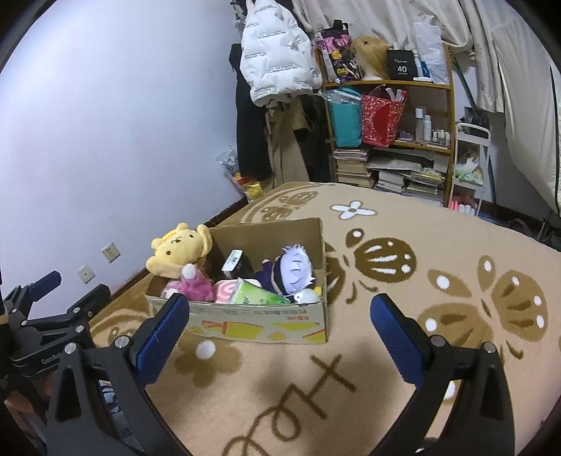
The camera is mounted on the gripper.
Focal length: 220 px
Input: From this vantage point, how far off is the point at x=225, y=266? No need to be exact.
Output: 13 inches
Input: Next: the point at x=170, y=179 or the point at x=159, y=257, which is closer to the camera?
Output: the point at x=159, y=257
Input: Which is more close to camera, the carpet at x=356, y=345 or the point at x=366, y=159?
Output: the carpet at x=356, y=345
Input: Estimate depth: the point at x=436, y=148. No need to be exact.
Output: 31 inches
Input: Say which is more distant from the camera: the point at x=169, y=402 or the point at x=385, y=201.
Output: the point at x=385, y=201
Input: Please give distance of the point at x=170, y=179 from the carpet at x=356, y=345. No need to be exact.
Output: 47 inches
